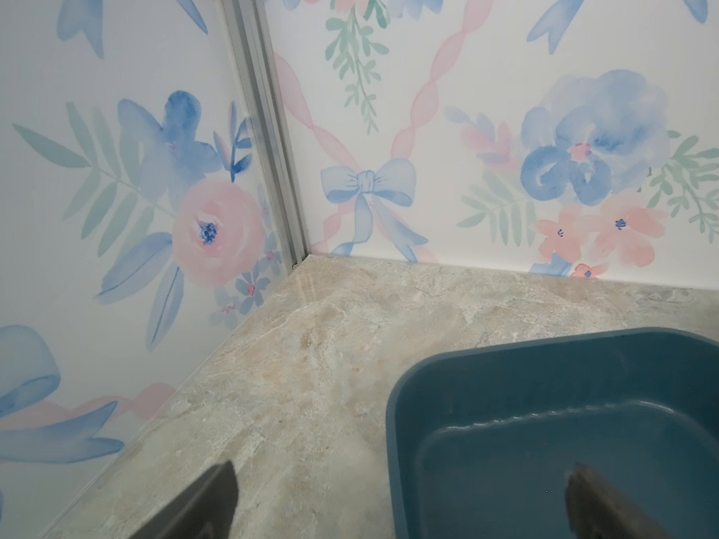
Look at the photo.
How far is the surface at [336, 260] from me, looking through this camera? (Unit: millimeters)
515 mm
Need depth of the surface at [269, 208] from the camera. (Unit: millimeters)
531 mm
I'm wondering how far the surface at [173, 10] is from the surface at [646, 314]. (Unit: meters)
0.568 m
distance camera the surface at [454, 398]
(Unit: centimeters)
25.2 cm
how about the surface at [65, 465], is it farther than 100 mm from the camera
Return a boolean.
True
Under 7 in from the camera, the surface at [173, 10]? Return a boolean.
False
